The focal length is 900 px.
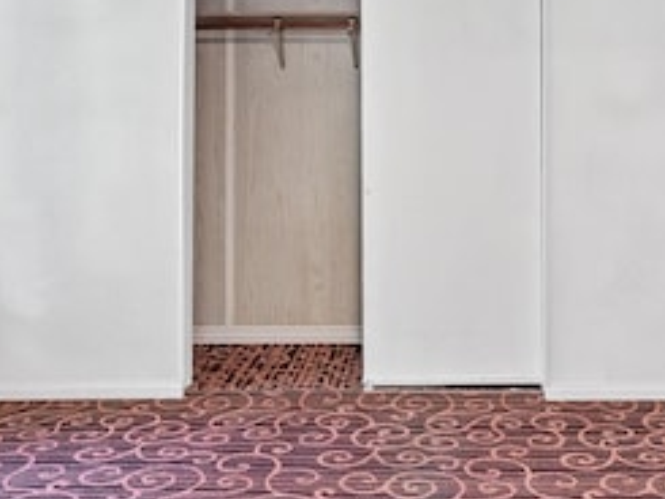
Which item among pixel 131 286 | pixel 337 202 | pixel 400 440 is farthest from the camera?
pixel 337 202

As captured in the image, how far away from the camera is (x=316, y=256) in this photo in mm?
5878

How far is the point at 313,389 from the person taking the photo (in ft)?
15.8

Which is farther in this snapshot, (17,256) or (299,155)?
(299,155)

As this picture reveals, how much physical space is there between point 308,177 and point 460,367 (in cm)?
178

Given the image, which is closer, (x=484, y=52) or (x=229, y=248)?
(x=484, y=52)

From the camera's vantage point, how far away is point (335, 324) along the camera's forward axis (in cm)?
591

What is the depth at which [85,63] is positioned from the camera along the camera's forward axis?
179 inches

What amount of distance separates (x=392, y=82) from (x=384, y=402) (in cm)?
163

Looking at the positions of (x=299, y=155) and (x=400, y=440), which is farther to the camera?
(x=299, y=155)

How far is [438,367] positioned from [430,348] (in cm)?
11

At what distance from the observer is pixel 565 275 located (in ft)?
14.5

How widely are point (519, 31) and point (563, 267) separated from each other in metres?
1.23

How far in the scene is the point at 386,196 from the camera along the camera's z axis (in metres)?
4.65

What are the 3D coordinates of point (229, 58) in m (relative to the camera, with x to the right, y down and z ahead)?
(-0.66, -1.25, 5.81)

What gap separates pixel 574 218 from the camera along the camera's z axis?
4394mm

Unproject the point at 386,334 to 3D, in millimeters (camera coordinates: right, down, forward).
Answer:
(294, 439, 4713)

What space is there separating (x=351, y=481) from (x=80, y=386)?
1.83 m

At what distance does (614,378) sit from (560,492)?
1.32 metres

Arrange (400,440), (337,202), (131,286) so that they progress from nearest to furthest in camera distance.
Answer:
1. (400,440)
2. (131,286)
3. (337,202)

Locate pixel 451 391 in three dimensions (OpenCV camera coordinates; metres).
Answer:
(0.62, 0.73, 4.64)

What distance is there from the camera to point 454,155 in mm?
4585

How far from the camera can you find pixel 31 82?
15.0 feet
